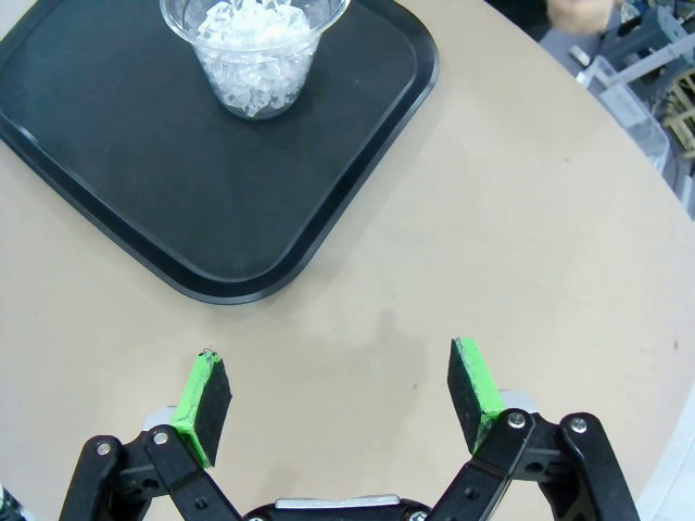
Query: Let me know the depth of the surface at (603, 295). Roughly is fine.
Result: 29 cm.
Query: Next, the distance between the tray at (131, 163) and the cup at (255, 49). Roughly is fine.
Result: 13 cm.
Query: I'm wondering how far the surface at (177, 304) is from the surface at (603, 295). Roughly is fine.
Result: 33 cm.
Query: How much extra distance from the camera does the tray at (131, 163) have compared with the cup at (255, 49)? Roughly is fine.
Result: 7 cm.
